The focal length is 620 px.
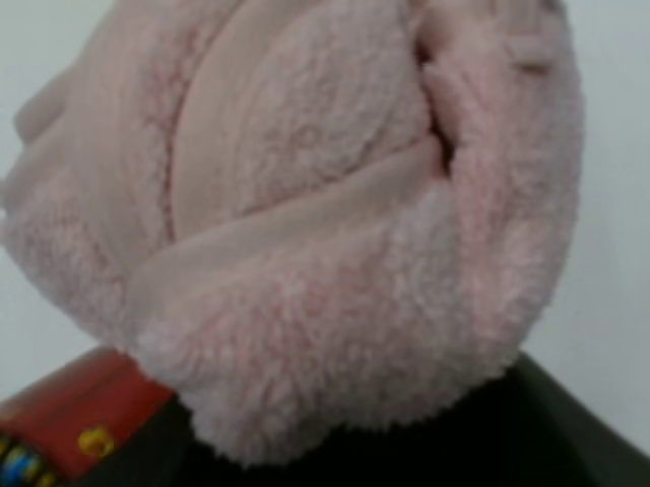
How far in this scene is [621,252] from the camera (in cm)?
19.6

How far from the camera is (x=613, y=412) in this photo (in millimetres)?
204

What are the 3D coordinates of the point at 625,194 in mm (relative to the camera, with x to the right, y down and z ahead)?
(93, -14, 193)

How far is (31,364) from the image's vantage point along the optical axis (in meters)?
0.27

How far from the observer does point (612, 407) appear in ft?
0.67

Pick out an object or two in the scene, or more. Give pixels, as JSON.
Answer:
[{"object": "towel", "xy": [305, 222]}]

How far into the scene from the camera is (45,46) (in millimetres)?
247

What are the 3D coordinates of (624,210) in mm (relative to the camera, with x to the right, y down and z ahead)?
(93, -9, 194)

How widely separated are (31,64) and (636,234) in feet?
0.76

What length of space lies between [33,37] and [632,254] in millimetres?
234

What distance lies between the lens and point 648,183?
0.19 metres

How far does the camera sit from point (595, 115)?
0.629ft

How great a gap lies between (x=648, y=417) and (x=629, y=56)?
114 millimetres

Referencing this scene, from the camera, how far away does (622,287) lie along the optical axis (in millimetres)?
198
